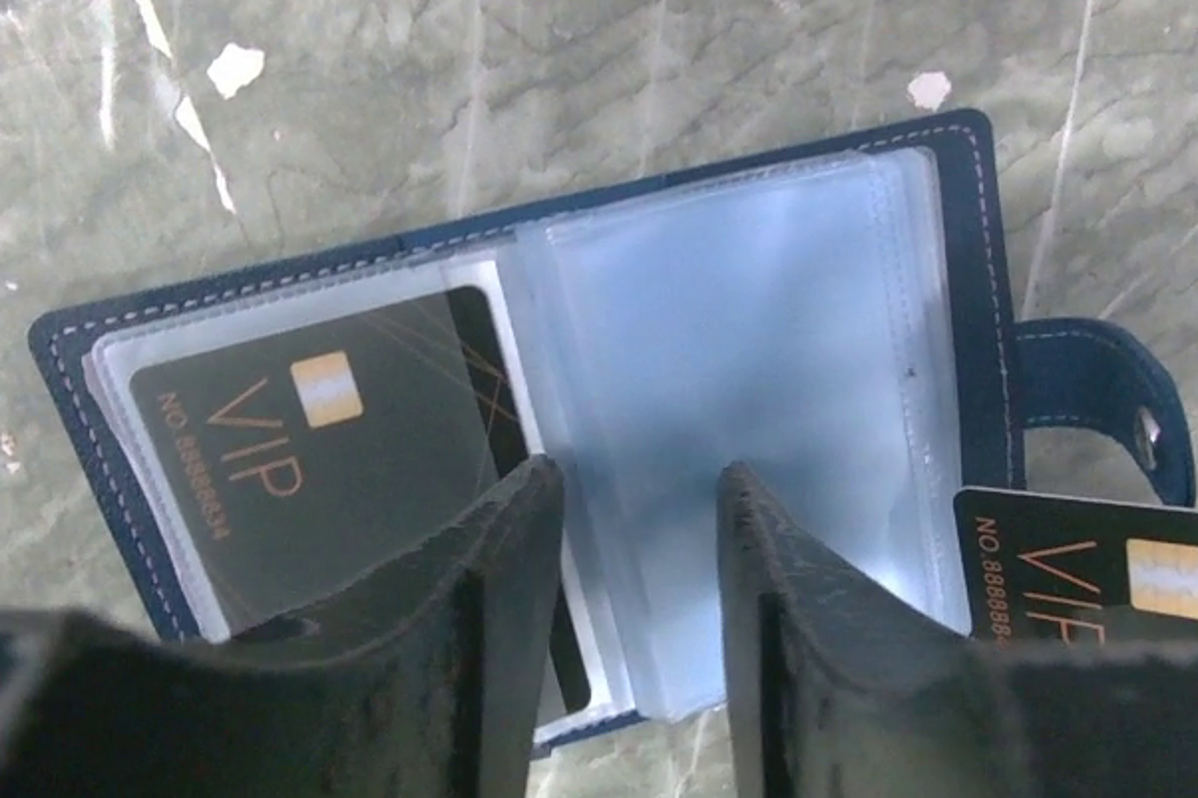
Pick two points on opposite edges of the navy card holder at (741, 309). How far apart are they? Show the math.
Real size ≈ 17.5 cm
Edge pixels: (130, 567), (1136, 338)
Size in the image = sqrt((1136 - 130)^2 + (567 - 338)^2) = 1032 px
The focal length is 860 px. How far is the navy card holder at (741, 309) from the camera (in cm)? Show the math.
Distance from the camera = focal length * real size / size in the image = 860 * 17.5 / 1032 = 14.6 cm
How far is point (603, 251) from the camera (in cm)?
13.5
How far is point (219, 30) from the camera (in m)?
0.129
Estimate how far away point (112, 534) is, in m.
0.148
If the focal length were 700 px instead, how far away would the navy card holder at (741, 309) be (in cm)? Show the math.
Distance from the camera = focal length * real size / size in the image = 700 * 17.5 / 1032 = 11.9 cm
